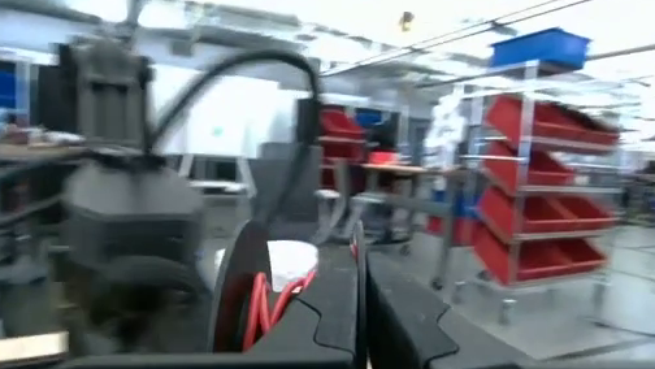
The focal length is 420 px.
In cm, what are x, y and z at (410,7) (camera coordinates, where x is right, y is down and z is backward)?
(95.6, -205.7, -493.4)

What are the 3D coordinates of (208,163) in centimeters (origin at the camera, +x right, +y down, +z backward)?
(-135.1, -24.1, -475.7)

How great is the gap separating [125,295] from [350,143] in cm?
414.6

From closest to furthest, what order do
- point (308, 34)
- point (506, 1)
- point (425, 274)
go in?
point (425, 274) < point (506, 1) < point (308, 34)

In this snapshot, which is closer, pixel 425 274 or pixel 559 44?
pixel 559 44

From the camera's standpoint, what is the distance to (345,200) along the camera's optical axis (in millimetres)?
3657

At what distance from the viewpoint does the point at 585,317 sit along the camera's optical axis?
2.95 m

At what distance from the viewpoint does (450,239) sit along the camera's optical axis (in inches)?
133.38

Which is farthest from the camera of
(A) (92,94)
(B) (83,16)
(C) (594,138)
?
(B) (83,16)

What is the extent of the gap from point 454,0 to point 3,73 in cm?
428.3

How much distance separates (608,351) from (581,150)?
4.613ft

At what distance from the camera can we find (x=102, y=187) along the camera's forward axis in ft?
0.67

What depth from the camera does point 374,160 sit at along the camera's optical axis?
13.216 feet

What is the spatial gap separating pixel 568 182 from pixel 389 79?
3.09 metres

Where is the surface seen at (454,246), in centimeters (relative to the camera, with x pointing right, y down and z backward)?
(102.0, 49.9, -339.1)

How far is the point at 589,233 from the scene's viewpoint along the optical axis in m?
3.22

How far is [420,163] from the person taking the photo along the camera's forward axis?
12.894ft

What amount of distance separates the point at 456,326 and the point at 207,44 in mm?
5752

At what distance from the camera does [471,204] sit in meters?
3.24

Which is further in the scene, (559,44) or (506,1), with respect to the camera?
(506,1)

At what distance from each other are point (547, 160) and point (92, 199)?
3.30 meters

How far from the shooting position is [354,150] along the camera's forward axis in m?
4.33
